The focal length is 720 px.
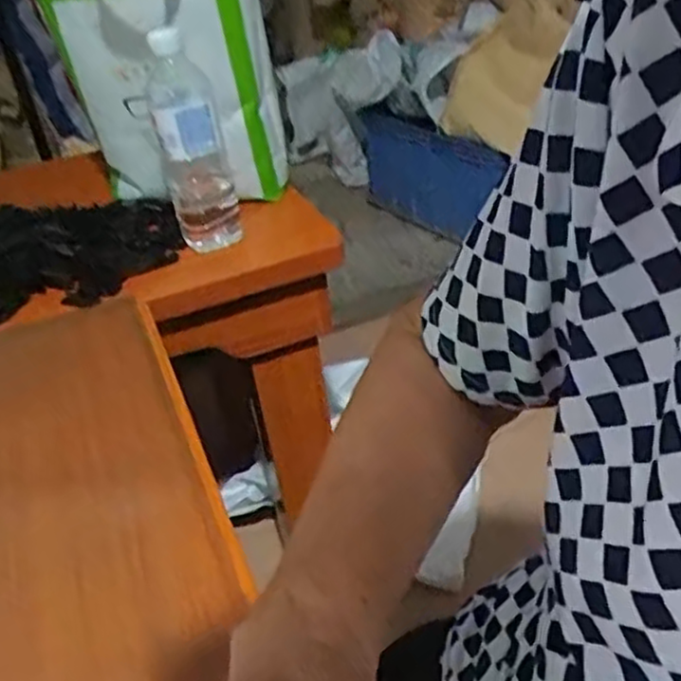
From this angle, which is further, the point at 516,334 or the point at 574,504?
the point at 516,334

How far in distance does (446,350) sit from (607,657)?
0.494 feet

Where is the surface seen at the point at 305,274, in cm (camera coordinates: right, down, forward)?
(-3.6, -6.8, 74.5)

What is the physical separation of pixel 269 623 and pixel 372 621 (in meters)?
0.039

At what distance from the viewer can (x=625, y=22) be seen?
23.8 centimetres

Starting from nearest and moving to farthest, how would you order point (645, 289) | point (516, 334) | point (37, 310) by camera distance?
point (645, 289) → point (516, 334) → point (37, 310)

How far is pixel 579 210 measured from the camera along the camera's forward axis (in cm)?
27.0

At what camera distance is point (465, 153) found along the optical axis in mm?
2041

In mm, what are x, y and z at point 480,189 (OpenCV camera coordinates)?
(445, -481, 2307)

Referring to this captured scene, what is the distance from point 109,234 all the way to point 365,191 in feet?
6.527

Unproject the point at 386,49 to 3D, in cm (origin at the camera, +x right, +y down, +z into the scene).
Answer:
(14.4, -91.2, 227.5)

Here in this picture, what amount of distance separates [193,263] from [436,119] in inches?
59.50

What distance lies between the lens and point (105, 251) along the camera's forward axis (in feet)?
2.575

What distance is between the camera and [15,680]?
366 mm

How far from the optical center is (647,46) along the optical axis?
0.760ft

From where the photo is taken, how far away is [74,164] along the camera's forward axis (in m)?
1.094

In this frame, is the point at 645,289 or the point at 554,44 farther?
the point at 554,44

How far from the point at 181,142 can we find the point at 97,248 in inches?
6.34

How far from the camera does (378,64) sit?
2278 millimetres

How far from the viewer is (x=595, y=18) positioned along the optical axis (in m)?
0.254

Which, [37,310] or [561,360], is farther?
[37,310]

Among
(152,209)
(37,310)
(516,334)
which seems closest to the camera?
(516,334)

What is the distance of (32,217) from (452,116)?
4.912 feet
